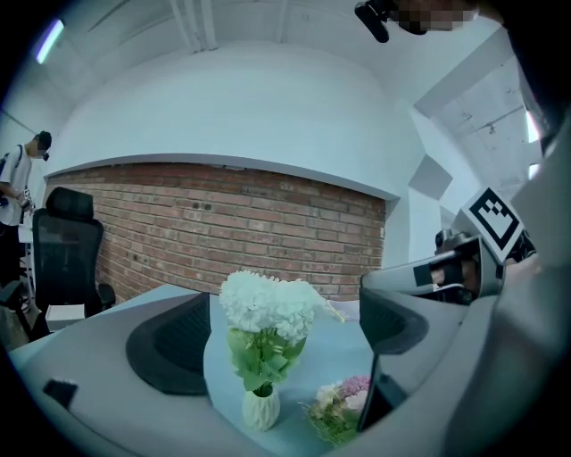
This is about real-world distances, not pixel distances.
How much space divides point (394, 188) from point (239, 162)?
87.8 centimetres

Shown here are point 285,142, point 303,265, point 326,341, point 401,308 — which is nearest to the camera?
point 401,308

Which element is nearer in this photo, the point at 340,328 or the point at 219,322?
the point at 219,322

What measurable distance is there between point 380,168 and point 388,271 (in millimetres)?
798

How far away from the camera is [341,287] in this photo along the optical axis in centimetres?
70.5

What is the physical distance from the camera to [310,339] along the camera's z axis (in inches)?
14.98

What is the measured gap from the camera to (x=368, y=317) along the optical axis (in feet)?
0.290

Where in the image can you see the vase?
(260, 410)

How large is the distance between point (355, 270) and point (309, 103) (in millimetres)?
1040

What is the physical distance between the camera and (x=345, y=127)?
0.652m

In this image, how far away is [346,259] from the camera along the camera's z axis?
0.726 m

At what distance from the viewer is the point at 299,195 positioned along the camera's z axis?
2.357 ft

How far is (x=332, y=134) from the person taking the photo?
2.071 feet

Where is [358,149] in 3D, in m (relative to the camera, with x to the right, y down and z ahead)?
(0.397, -0.438, 0.647)

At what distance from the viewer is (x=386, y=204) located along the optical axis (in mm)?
786

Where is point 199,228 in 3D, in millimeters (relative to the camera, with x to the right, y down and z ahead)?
(-456, 5, 623)

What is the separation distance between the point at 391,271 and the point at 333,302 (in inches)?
26.97

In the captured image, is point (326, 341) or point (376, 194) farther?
point (376, 194)
